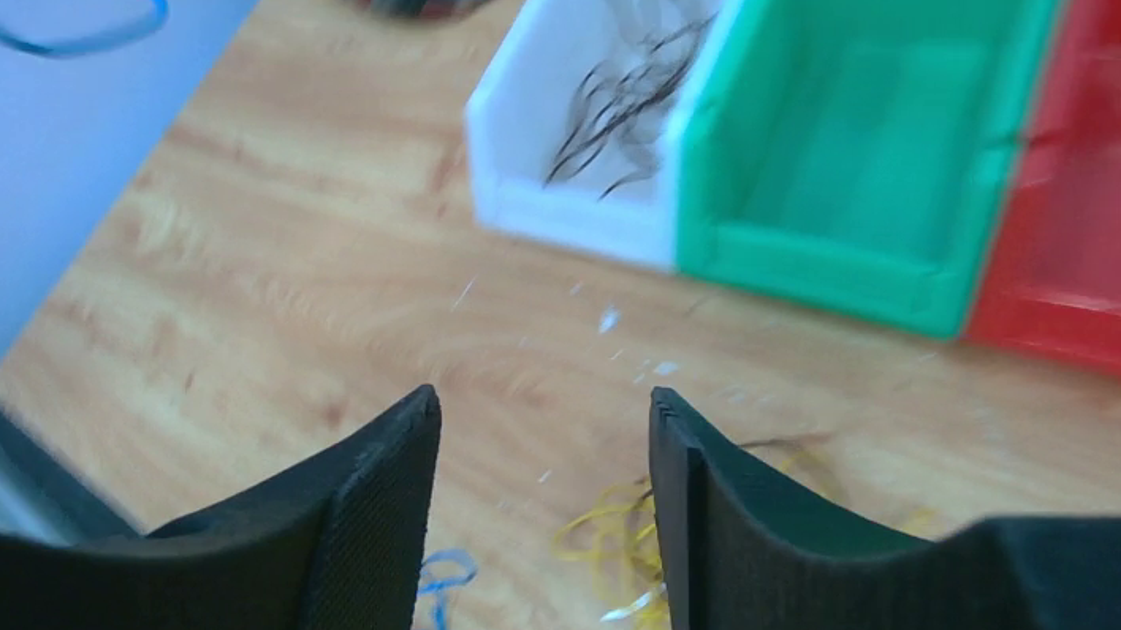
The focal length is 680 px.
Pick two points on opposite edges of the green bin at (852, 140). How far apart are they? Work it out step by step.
Real size ≈ 12.3 cm
Edge pixels: (717, 59), (1019, 149)
Size in the image = √((1019 − 717)² + (149 − 59)²) = 315 px
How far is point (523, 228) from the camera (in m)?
0.363
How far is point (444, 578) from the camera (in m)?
0.331
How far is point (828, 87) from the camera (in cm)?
36.2
